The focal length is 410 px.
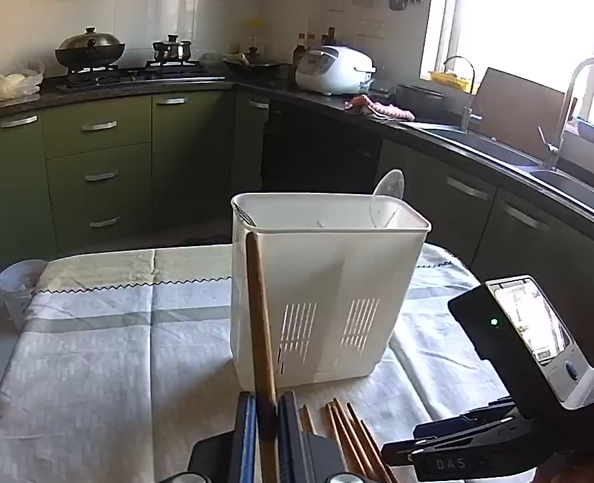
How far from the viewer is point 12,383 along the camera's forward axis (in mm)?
289

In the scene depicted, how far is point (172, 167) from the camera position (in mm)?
1795

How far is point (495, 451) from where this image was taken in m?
0.176

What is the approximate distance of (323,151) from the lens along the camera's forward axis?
1437 mm

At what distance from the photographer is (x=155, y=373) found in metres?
0.336

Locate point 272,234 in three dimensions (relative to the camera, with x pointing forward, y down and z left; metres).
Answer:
(0.260, -0.005, 0.015)

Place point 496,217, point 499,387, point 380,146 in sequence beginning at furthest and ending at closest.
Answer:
point 380,146 > point 496,217 > point 499,387

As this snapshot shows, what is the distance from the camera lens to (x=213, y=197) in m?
2.014

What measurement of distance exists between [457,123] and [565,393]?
1510 mm

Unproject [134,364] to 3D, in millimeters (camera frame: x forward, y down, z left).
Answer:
(341, 110, 148)

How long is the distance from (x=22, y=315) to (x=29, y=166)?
59.3cm

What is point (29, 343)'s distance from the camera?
1.107 ft

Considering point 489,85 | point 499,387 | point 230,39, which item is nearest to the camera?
point 499,387

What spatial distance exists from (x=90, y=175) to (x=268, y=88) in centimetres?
82.8

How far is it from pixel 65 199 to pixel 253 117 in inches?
34.52

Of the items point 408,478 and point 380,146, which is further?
point 380,146

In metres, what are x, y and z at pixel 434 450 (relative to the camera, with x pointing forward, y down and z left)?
(0.204, 0.116, -0.082)

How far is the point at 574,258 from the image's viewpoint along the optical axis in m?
0.799

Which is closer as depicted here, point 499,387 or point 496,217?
point 499,387

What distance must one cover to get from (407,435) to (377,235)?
0.567 ft

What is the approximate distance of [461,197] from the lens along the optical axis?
1.040 m

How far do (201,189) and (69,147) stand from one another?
2.235 feet
